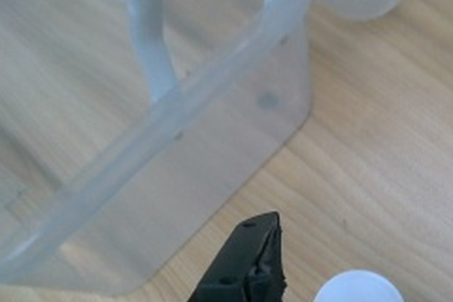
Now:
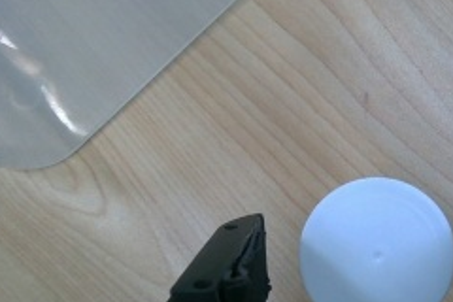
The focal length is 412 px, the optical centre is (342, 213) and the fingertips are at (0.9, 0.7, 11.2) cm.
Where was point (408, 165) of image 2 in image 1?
[378, 265]
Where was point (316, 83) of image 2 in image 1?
[310, 217]
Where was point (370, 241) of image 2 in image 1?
out of view
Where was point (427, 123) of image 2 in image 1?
[387, 235]
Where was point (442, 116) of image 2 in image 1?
[397, 229]
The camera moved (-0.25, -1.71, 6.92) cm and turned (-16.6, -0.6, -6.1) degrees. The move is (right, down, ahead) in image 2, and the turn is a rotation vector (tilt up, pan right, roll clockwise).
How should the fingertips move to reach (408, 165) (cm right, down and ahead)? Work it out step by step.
Match in image 1: (378, 265)
Lens distortion: small
Without the rotation = (378, 265) rotated by (16.6, 0.6, 6.1) degrees = (383, 149)
Disparity in x = 383 - 408 = -25 px
Pixels from centre = 383 - 342 = 41 px
Depth = (focal length * move right - pixels from centre * move ahead) / disparity = (412 * (-0.25) - 41 * 6.92) / (-25) = (-103 - 283.72) / (-25) = -386.72 / (-25) = 15.5 cm
Right of the camera = (x - centre x) * depth / focal length = (408 - 342) * 15.5 / 412 = 2.5 cm
Down from the camera = (y - centre y) * depth / focal length = (165 - 213) * 15.5 / 412 = -1.8 cm
From the fingertips = (right, down, depth) - fingertips = (2.5, -1.8, 15.5) - (0.9, 0.7, 11.2) = (1.6, -2.5, 4.3) cm
Would the fingertips close on that exact spot? no
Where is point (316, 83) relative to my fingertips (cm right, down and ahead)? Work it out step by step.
Match in image 1: (310, 217)
Lens distortion: small
Without the rotation = (310, 217) rotated by (16.6, 0.6, 6.1) degrees = (319, 91)
Disparity in y = 91 - 83 = 8 px, too small to triangulate
Depth by eye ≈ 15.6 cm
Right of the camera = (x - centre x) * depth / focal length = (316 - 342) * 15.6 / 412 = -1.0 cm
Down from the camera = (y - centre y) * depth / focal length = (83 - 213) * 15.6 / 412 = -4.9 cm
From the fingertips = (right, down, depth) - fingertips = (-1.0, -4.9, 15.6) - (0.9, 0.7, 11.2) = (-1.9, -5.6, 4.4) cm
Would the fingertips close on that exact spot? no
